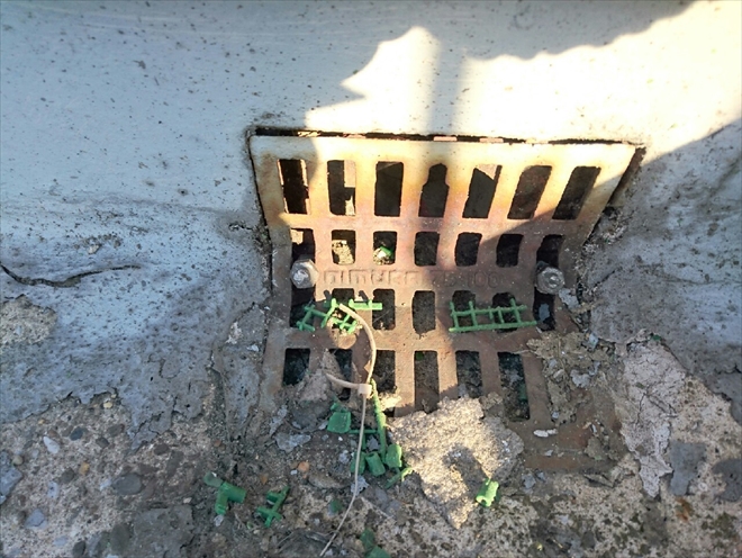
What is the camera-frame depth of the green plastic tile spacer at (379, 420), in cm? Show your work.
Edges: (374, 380), (384, 453)
Actual span across the line of sight ≈ 3.4 cm
Apparent span = √((384 - 374)² + (453 - 380)²) = 74 px
Focal length ≈ 530 px
Distance from the camera = focal length × actual span / apparent span = 530 × 3.4 / 74 = 24.4 cm
